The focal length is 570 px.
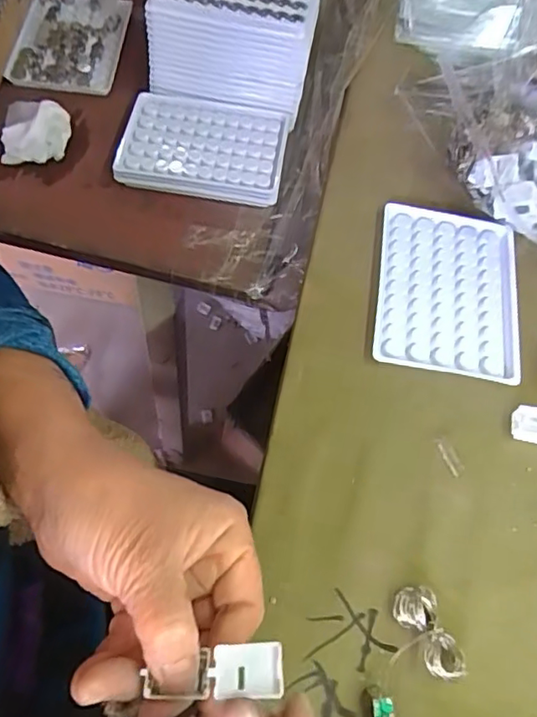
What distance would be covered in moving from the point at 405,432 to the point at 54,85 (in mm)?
415

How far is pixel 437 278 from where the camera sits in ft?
1.29

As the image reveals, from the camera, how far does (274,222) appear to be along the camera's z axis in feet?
1.49

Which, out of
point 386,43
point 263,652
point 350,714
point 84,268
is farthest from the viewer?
point 84,268

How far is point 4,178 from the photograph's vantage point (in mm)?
454

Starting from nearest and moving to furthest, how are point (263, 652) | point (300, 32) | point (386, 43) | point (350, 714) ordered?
point (263, 652) → point (350, 714) → point (300, 32) → point (386, 43)

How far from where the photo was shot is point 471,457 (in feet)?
1.13

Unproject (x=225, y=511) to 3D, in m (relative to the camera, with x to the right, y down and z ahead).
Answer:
(-0.019, 0.068, 0.253)

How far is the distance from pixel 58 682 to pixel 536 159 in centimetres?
45.0

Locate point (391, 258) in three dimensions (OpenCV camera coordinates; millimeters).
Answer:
(84, -68, 399)

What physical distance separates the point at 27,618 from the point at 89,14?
523 millimetres

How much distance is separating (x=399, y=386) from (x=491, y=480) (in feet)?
0.25

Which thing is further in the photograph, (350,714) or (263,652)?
(350,714)

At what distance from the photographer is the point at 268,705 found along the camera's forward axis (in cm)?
23.4

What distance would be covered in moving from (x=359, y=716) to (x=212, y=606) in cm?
9.9

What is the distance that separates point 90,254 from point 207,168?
11.4cm

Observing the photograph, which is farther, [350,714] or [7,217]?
[7,217]

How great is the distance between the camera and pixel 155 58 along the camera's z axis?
47.0 centimetres

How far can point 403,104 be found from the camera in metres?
0.47

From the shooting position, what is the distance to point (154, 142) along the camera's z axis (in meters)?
0.47

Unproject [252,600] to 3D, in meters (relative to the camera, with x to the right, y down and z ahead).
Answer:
(-0.007, 0.104, 0.242)

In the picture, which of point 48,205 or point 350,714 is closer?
point 350,714

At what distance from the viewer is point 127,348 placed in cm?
122.2
